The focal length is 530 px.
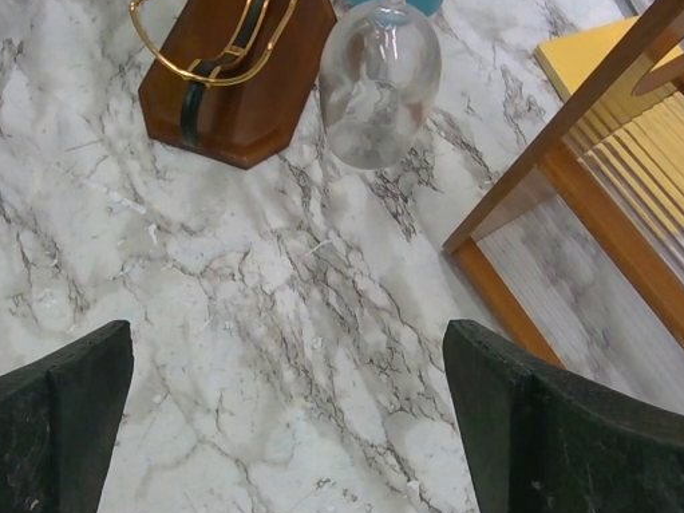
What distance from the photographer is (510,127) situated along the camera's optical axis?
50.4 cm

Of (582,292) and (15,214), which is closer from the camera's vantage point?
(15,214)

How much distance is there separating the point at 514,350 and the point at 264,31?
17.11 inches

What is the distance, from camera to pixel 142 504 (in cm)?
34.4

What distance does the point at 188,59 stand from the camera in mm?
458

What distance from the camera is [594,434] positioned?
76 millimetres

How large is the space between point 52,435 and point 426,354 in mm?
339

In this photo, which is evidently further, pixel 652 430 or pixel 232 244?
pixel 232 244

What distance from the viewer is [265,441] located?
1.216 ft

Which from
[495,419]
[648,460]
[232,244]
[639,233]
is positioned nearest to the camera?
[648,460]

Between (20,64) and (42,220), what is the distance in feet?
0.51

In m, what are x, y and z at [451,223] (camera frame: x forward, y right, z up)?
(0.457, 0.093, 0.029)

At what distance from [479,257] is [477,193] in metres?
0.08

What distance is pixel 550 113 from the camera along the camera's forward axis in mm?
517

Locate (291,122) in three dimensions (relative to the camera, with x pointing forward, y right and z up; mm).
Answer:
(456, -44, 116)

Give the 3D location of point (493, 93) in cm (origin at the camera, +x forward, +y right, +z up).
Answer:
(51.5, 14.5, 15.7)

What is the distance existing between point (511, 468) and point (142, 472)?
31.8cm

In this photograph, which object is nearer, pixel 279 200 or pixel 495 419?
pixel 495 419

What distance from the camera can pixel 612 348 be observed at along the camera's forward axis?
0.44 metres

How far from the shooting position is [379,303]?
421mm

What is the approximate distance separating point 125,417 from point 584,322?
366mm

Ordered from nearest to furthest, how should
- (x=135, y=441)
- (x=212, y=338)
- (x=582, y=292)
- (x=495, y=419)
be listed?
(x=495, y=419) < (x=135, y=441) < (x=212, y=338) < (x=582, y=292)

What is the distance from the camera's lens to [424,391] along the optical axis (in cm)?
40.2
